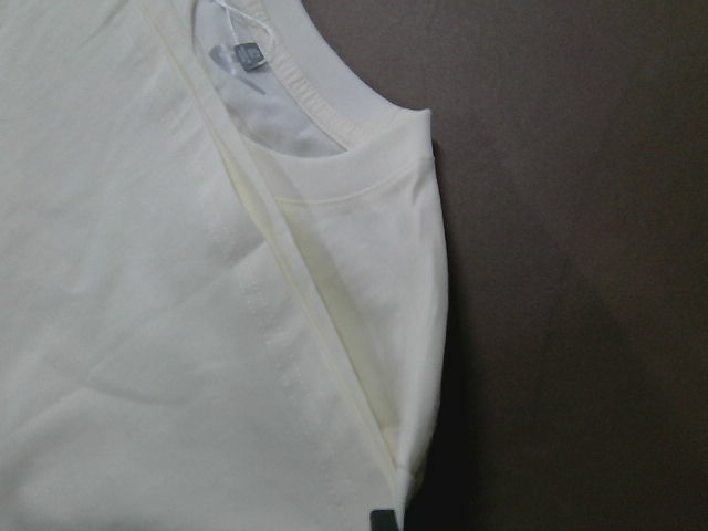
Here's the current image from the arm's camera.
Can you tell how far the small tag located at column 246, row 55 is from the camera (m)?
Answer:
about 0.253 m
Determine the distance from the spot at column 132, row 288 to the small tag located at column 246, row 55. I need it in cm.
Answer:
about 12.7 cm
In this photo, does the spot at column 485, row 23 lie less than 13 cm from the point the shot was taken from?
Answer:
nope
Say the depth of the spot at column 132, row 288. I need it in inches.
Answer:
about 9.8 in
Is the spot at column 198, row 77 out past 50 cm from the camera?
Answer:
nope
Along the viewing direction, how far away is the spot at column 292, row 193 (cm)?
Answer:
about 23.4 cm
